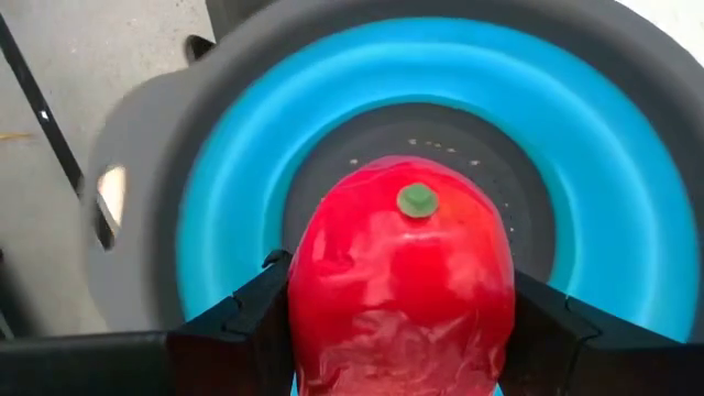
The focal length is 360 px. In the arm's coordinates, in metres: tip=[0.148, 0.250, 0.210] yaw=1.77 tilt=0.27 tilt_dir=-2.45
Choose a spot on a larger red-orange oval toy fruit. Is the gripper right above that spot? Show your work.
Larger red-orange oval toy fruit: at (402, 279)
Going straight down, the gripper lands at: (387, 263)
Error right in the picture: about 0.004 m
Error up in the picture: about 0.008 m, ignoring height (the point only appears below the landing spot because of the viewpoint)
Picture right, in the arm's axes = (cos(yaw), sin(yaw)) = (cos(1.77), sin(1.77)) = (-0.198, 0.980)
Picture up, in the arm's axes = (-sin(yaw), cos(yaw)) = (-0.980, -0.198)
Move = error right * picture right + error up * picture up = 0.004 * (-0.198, 0.980) + 0.008 * (-0.980, -0.198) = (-0.009, 0.002) m
Target = tip + move = (0.148, 0.250) + (-0.009, 0.002) = (0.139, 0.252) m
Length of the move = sqrt((-0.009)^2 + 0.002^2) = 0.009 m
Lined up (within 0.02 m)? 0.009 < 0.02, so yes
